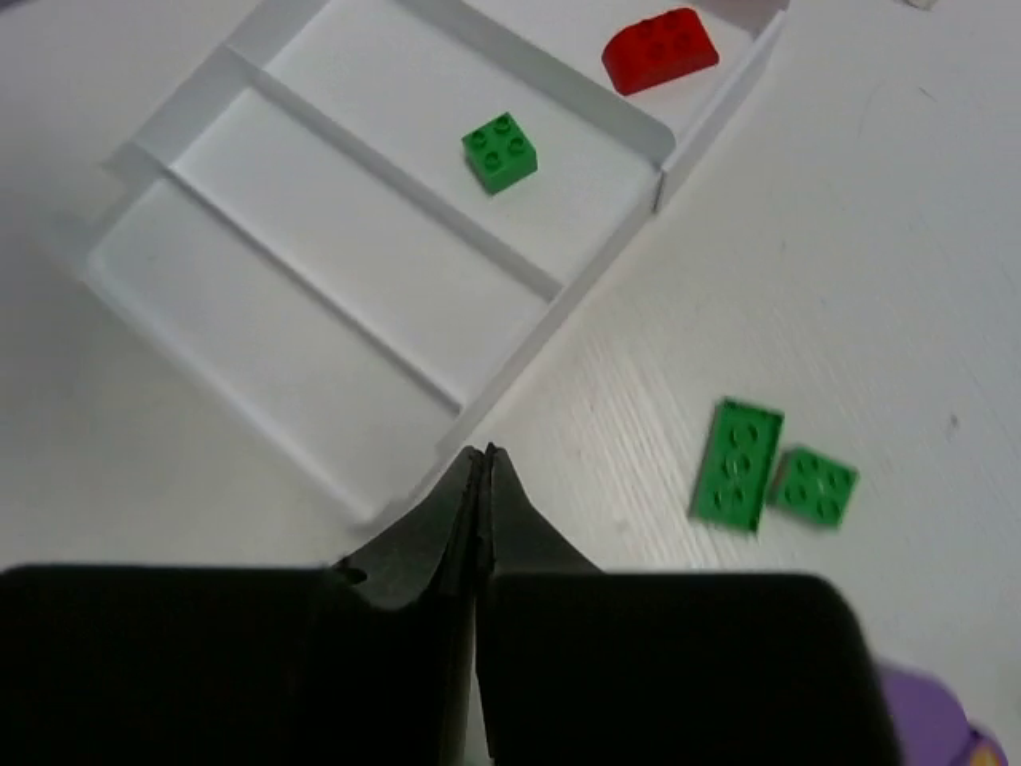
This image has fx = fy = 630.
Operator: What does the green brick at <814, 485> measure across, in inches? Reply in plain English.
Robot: Looks like 1.4 in.
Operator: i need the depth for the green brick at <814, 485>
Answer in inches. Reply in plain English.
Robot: Maybe 11.8 in.
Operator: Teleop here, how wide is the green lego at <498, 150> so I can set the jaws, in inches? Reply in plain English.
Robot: Best guess: 1.4 in.
